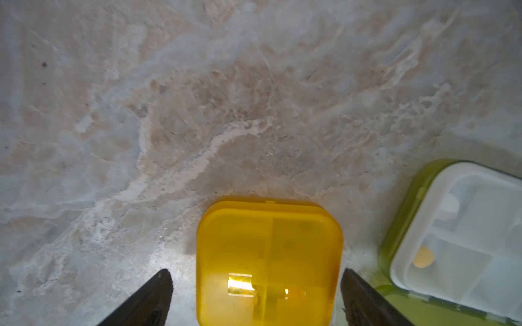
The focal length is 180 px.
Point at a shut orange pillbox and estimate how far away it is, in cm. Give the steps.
Position in the image: (268, 254)
Opposite edges: (196, 261), (341, 261)
Size in the image = 341 - 196 = 145 px
Real size ~ 7.6 cm
Depth = focal length * real size / size in the image = 180 * 7.6 / 145 = 9.4 cm
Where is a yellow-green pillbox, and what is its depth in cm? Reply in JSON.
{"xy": [457, 240], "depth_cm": 9.5}
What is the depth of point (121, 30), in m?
0.094
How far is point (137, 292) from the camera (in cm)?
7.3
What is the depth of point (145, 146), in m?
0.104
